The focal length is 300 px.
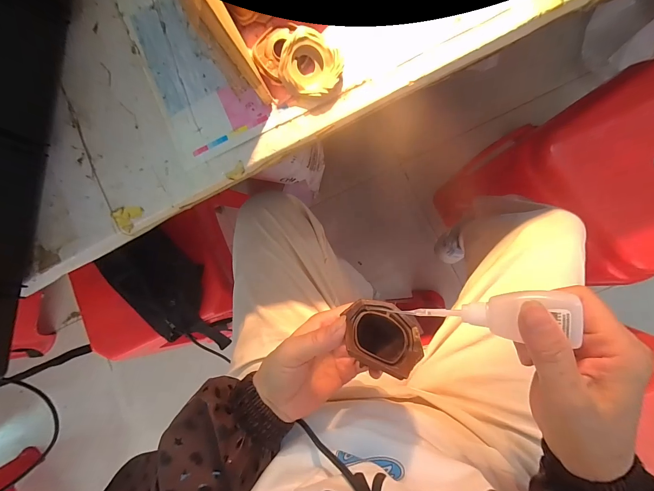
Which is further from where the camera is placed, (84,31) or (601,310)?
(84,31)

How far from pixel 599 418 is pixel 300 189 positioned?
877 millimetres

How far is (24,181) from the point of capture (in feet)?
0.881

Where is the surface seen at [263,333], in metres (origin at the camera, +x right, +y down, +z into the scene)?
(-0.078, 0.108, 0.372)

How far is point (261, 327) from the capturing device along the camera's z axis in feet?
1.232

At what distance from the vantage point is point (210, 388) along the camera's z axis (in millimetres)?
260

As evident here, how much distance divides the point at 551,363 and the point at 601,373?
1.25 inches

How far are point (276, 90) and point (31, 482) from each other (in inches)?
62.28

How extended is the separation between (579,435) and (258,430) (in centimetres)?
22.4

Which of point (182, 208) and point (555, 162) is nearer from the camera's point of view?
point (182, 208)

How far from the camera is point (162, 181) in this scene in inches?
10.72

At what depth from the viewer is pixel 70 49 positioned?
0.293 m

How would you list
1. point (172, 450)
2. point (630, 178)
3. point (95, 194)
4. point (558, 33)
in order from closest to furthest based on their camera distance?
point (172, 450)
point (95, 194)
point (630, 178)
point (558, 33)

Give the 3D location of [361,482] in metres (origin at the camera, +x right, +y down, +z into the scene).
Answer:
(0.023, 0.159, 0.202)

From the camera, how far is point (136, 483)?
0.856 ft

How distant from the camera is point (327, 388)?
0.275m

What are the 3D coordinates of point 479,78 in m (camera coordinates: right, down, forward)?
(0.452, -0.495, 0.894)

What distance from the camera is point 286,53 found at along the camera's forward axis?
0.792 ft

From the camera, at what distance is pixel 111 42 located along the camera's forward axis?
286 millimetres

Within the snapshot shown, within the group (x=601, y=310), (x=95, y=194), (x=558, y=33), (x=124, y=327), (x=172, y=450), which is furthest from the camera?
(x=558, y=33)

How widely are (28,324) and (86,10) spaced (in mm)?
1063

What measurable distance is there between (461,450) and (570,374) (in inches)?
5.75

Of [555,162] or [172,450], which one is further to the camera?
[555,162]
